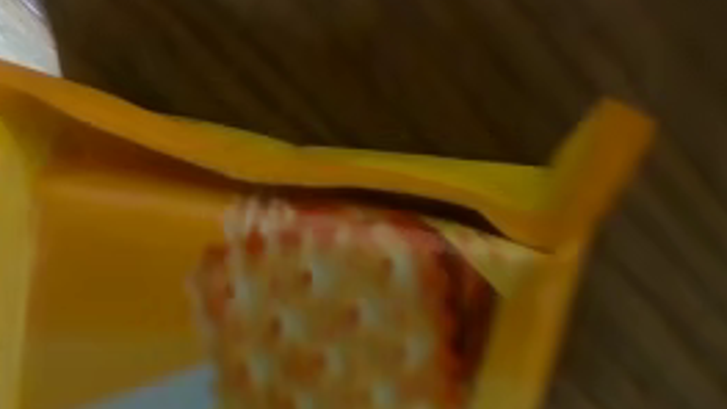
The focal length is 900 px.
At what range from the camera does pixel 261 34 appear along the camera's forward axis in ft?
0.300

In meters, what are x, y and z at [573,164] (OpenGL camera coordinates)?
(0.022, 0.004, -0.095)

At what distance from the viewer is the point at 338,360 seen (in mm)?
76

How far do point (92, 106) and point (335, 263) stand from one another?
2.4 cm

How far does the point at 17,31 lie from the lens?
0.089 metres

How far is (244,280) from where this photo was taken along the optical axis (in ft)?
0.241

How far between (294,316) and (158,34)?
34 millimetres

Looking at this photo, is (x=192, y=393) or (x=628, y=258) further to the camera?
(x=628, y=258)

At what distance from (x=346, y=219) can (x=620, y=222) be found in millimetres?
42

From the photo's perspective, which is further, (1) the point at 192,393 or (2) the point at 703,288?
(2) the point at 703,288

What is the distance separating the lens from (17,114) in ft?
0.248

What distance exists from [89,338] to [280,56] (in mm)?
35

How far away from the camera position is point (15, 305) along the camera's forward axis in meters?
0.074

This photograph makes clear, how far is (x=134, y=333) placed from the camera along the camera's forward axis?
0.074 meters

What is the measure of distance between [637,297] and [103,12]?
0.220ft

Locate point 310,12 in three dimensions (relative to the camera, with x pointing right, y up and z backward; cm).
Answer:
(-0.5, 1.9, -9.1)

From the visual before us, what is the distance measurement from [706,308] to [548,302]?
0.039 m

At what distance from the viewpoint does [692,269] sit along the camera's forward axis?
105 mm

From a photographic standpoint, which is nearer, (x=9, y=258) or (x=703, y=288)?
(x=9, y=258)

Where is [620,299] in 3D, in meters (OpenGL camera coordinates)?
(0.030, -0.011, -0.106)

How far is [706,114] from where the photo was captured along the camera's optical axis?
9.9cm
